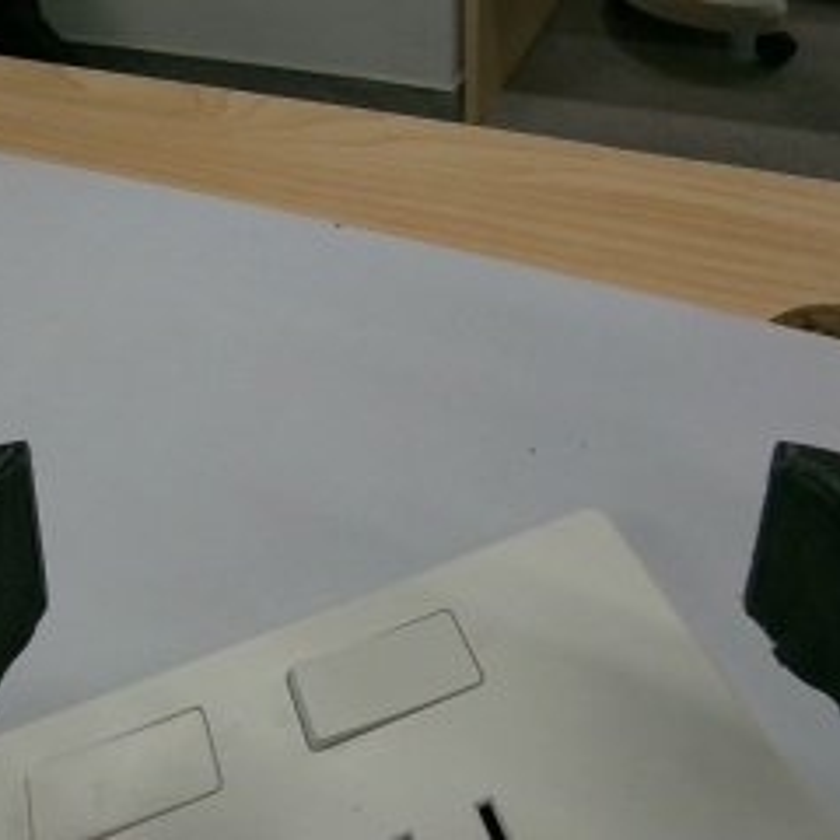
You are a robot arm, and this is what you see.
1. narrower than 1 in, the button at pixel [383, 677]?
Yes
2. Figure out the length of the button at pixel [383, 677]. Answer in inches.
1 in
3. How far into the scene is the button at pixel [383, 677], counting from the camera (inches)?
5 in
